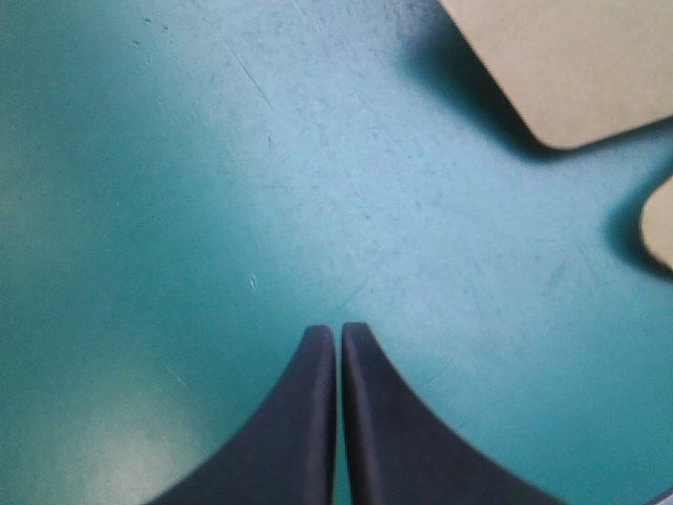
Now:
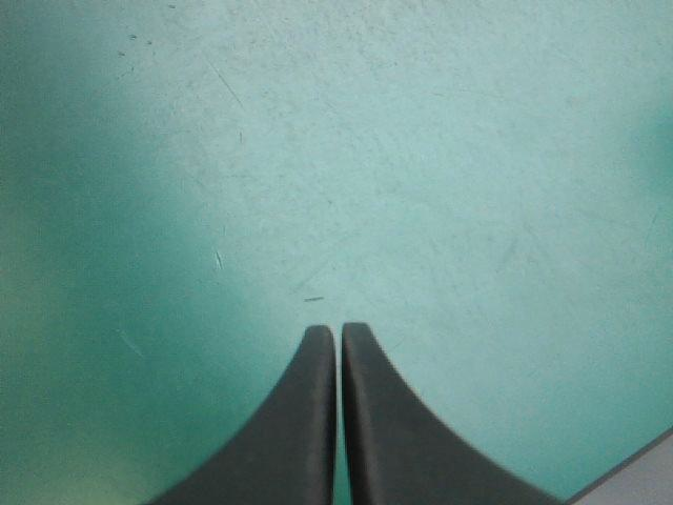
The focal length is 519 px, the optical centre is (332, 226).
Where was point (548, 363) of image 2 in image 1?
[592, 393]
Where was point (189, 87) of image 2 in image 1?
[212, 83]
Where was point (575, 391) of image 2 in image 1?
[618, 422]
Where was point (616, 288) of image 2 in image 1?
[669, 314]
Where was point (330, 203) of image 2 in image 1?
[367, 218]
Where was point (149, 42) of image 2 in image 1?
[165, 27]
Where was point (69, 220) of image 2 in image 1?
[95, 237]
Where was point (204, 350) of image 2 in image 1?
[241, 377]
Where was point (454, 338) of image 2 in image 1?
[496, 366]
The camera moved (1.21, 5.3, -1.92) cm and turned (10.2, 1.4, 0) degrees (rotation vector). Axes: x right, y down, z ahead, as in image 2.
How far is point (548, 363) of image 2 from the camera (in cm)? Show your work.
Match in image 1: (592, 393)
Lens distortion: small
With the camera's turn undone = (592, 393) rotated by (-10.2, -1.4, 0) degrees = (596, 499)
Disparity in y = 499 − 363 = 136 px
Pixels from centre = 499 − 226 = 273 px
Depth = (focal length × move down − pixels from centre × move ahead) ÷ disparity = (519 × 5.3 − 273 × (-1.92)) ÷ 136 = (2750.7 − (-524.16)) ÷ 136 = 3274.86 ÷ 136 = 24.1 cm
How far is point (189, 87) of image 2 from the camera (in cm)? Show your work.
Match in image 1: (212, 83)
Lens distortion: small
With the camera's turn undone = (212, 83) rotated by (-10.2, -1.4, 0) degrees = (203, 178)
Disparity in y = 178 − 87 = 91 px
Pixels from centre = 178 − 226 = -48 px
Depth = (focal length × move down − pixels from centre × move ahead) ÷ disparity = (519 × 5.3 − (-48) × (-1.92)) ÷ 91 = (2750.7 − 92.16) ÷ 91 = 2658.54 ÷ 91 = 29.2 cm
